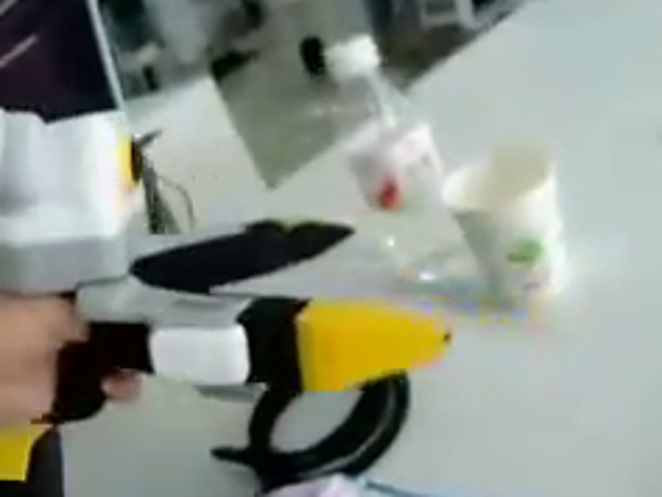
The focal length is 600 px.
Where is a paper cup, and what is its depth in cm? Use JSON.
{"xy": [520, 233], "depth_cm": 32.7}
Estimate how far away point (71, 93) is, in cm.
65.0
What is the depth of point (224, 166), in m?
2.054
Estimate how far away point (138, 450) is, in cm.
35.7
